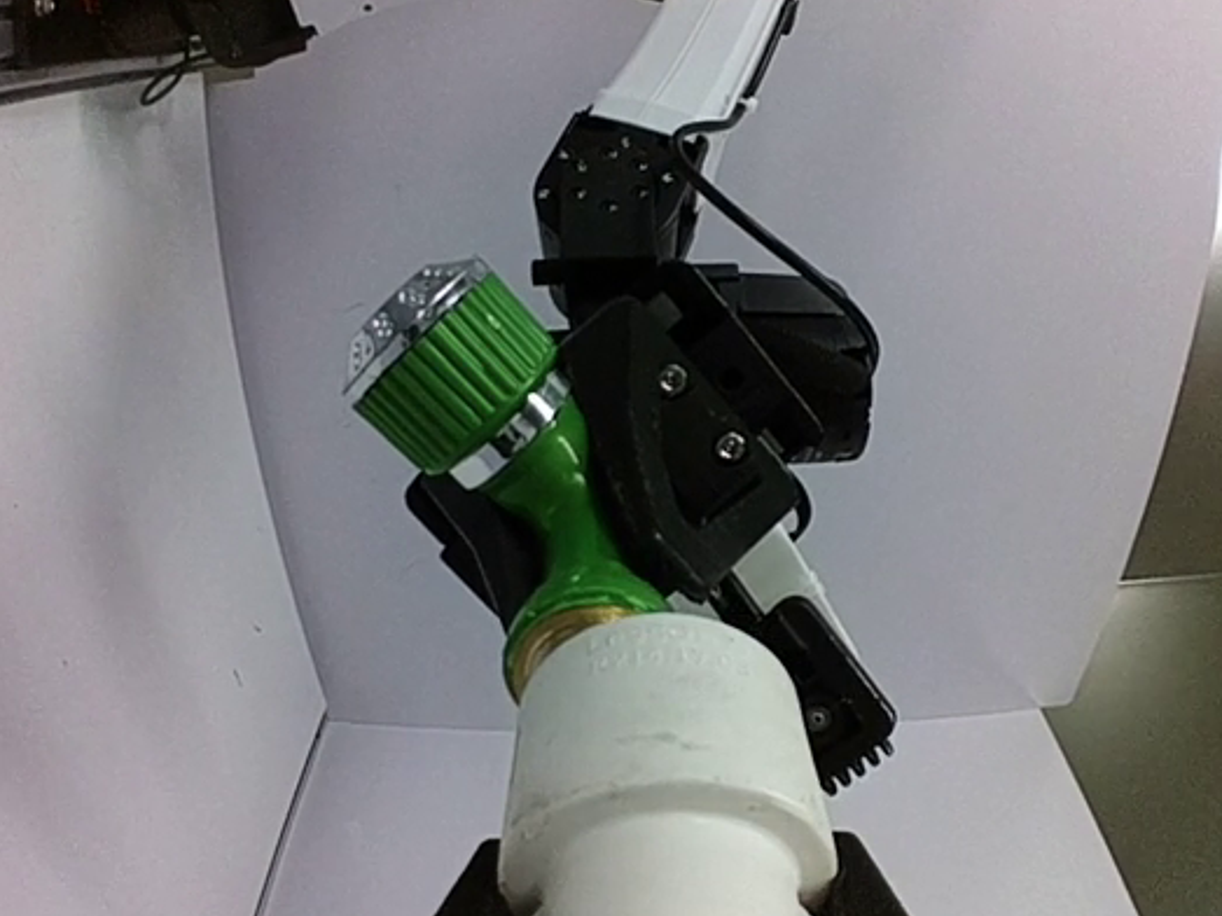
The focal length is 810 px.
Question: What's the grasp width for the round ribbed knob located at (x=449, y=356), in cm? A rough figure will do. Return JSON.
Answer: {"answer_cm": 4}

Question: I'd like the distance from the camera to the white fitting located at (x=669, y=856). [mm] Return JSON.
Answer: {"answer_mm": 70}

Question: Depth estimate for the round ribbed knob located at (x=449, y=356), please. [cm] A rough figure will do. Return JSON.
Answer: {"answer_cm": 14}

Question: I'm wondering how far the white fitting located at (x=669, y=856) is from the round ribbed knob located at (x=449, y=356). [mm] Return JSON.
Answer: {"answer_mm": 96}

